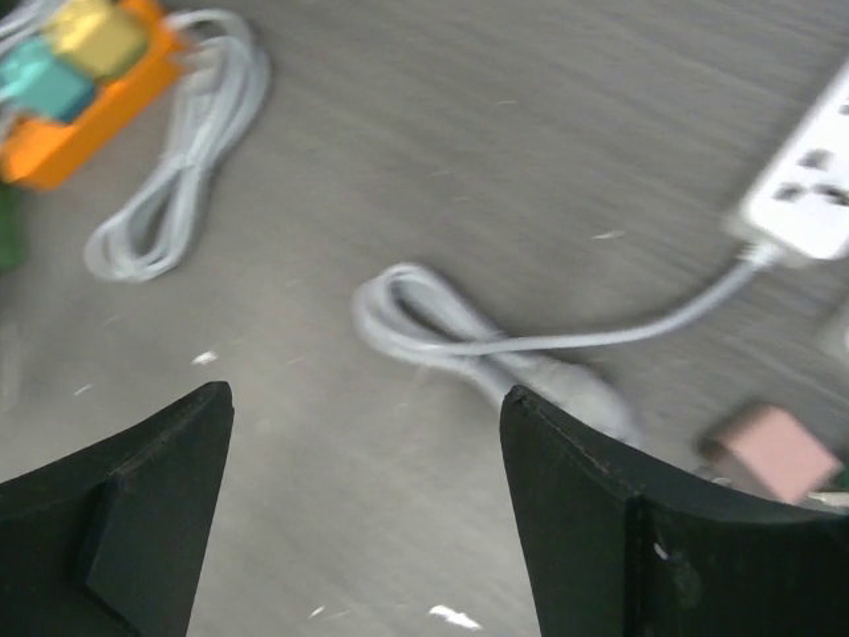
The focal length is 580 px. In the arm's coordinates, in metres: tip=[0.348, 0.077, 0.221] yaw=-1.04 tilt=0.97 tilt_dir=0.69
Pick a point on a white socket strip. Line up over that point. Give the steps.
White socket strip: pixel (843, 166)
Where the gripper would land: (446, 379)
Gap right in the image ≈ 0.198 m
Gap up in the image ≈ 0.103 m
Image right, in the arm's axes = (cos(yaw), sin(yaw)) = (cos(-1.04), sin(-1.04)) = (0.506, -0.862)
Image up, in the arm's axes = (-sin(yaw), cos(yaw)) = (0.862, 0.506)
Move = gap right * image right + gap up * image up = 0.198 * (0.506, -0.862) + 0.103 * (0.862, 0.506) = (0.189, -0.119) m
New position = tip + move = (0.348, 0.077) + (0.189, -0.119) = (0.537, -0.042) m
Distance to move = sqrt(0.189^2 + (-0.119)^2) = 0.223 m
Lined up already (within 0.02 m)? 0.223 >= 0.02, so no
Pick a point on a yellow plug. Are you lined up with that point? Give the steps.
Yellow plug: pixel (93, 33)
Where the gripper would land: (446, 379)
Gap right in the image ≈ -0.203 m
Gap up in the image ≈ 0.210 m
Image right, in the arm's axes = (cos(yaw), sin(yaw)) = (cos(-1.04), sin(-1.04)) = (0.506, -0.862)
Image up, in the arm's axes = (-sin(yaw), cos(yaw)) = (0.862, 0.506)
Move = gap right * image right + gap up * image up = -0.203 * (0.506, -0.862) + 0.210 * (0.862, 0.506) = (0.078, 0.281) m
New position = tip + move = (0.348, 0.077) + (0.078, 0.281) = (0.426, 0.358) m
Distance to move = sqrt(0.078^2 + 0.281^2) = 0.292 m
Lined up (within 0.02 m)? 0.292 >= 0.02, so no
